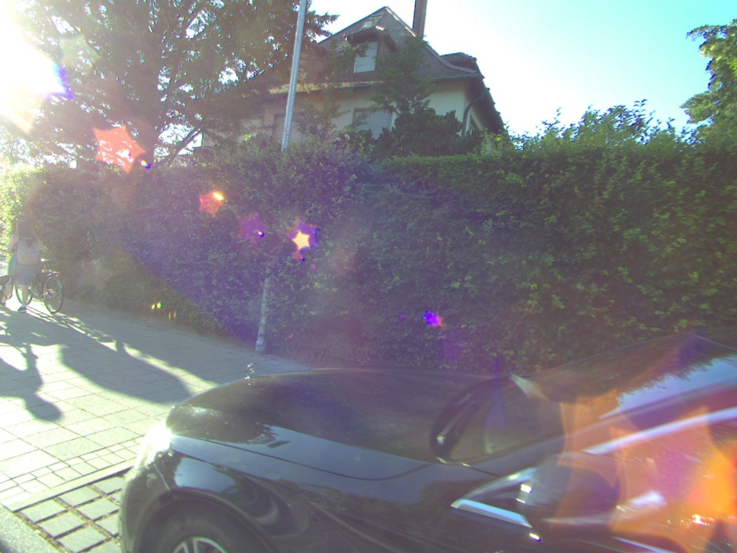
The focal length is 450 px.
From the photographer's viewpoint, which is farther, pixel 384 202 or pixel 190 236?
pixel 190 236

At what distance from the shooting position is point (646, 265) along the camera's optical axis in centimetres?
453

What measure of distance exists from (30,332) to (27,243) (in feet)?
7.42

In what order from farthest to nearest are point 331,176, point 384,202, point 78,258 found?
point 78,258 → point 331,176 → point 384,202

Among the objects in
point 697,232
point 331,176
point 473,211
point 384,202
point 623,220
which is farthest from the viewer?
point 331,176

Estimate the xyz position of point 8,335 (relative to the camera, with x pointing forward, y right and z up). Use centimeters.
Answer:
(627, -518, -82)

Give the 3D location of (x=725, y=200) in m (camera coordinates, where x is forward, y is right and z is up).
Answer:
(4.29, 3.21, 0.66)

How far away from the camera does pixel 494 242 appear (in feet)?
17.2

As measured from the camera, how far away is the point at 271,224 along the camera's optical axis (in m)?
7.02

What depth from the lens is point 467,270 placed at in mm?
5434

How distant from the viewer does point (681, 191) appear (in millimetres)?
4447

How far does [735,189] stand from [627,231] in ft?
2.82

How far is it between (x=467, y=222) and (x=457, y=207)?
218 mm

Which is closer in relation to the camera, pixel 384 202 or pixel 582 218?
pixel 582 218

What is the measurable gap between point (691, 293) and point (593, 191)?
128 centimetres

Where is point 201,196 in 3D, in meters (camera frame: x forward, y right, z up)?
(7.56, -2.82, 1.30)

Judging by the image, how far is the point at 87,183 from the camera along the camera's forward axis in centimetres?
930

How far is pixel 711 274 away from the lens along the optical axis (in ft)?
14.4

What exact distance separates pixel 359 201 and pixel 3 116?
1033 centimetres

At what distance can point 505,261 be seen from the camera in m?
5.21

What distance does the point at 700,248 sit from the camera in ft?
14.2

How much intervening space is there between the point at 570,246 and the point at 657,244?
2.53ft

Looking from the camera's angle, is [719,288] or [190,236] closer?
[719,288]
